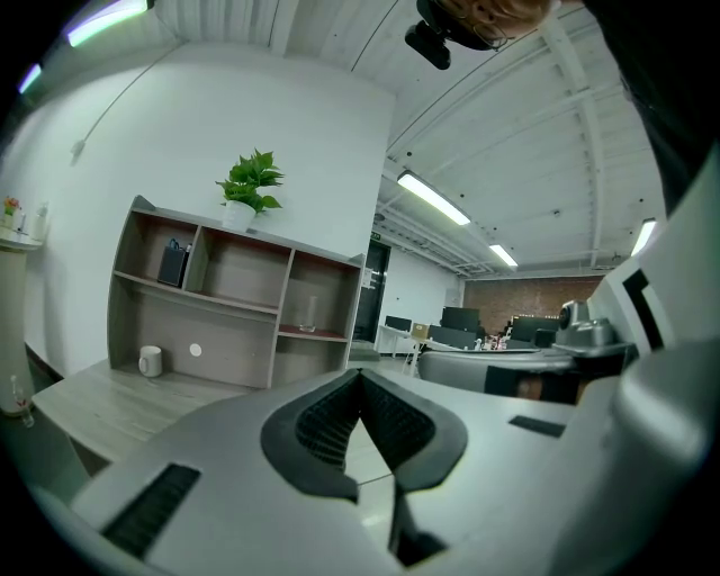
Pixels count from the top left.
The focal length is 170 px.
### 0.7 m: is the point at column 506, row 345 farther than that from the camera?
yes

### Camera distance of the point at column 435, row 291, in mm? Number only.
4568

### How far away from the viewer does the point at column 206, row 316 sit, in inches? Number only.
19.1

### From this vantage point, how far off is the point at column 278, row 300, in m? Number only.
0.602

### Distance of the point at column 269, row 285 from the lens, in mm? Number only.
591

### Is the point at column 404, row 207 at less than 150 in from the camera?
yes

